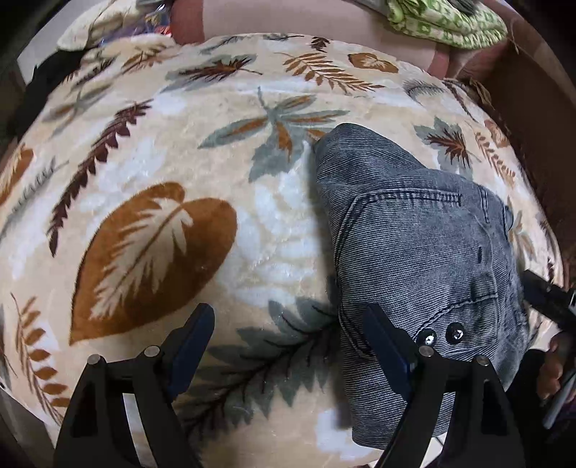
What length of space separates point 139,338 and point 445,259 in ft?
0.655

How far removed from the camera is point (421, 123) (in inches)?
9.86

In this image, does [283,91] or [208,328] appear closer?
[208,328]

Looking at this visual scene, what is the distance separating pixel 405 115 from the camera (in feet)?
0.820

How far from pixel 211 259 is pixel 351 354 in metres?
0.107

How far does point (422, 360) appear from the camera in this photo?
6.2 cm

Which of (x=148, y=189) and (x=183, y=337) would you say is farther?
(x=148, y=189)

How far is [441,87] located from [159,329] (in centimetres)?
72.3

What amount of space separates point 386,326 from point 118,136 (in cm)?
30.0

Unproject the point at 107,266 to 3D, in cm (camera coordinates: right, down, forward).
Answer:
(-13.6, 1.5, 12.7)

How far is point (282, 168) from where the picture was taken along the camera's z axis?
7.18 inches

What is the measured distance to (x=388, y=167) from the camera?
0.447 ft

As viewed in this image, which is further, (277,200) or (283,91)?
(283,91)

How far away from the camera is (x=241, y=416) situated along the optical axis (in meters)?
0.108

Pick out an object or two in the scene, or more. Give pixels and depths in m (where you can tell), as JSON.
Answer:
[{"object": "green patterned folded cloth", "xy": [446, 21]}, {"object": "leaf-patterned blanket", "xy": [151, 151], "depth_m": 0.172}]

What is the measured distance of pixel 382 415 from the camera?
8.3 centimetres

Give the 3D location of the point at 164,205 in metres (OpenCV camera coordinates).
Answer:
(-0.098, -0.033, 0.154)

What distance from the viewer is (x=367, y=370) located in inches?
3.91
